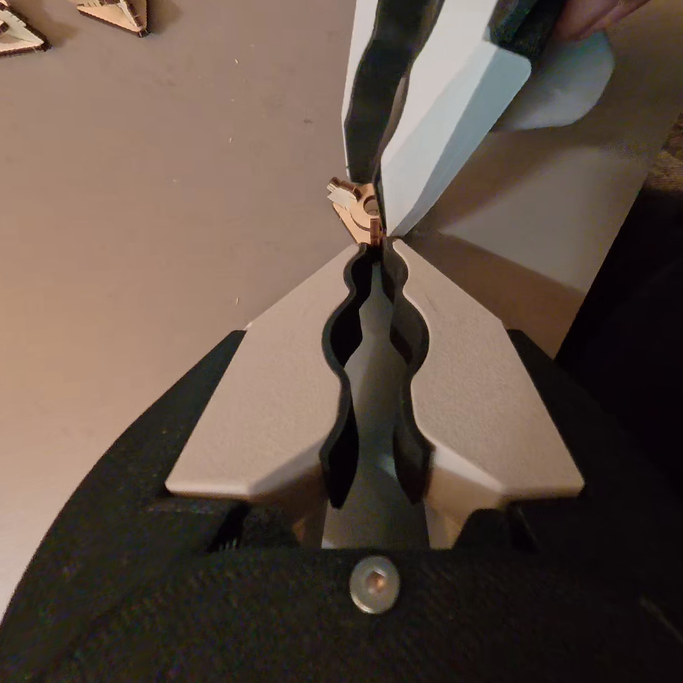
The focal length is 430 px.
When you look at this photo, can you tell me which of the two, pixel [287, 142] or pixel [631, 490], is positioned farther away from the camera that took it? Pixel [287, 142]
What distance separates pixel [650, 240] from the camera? 162 millimeters
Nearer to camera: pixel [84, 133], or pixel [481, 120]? Pixel [481, 120]
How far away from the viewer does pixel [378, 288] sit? 153 millimeters
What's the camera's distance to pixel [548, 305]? 151 millimeters
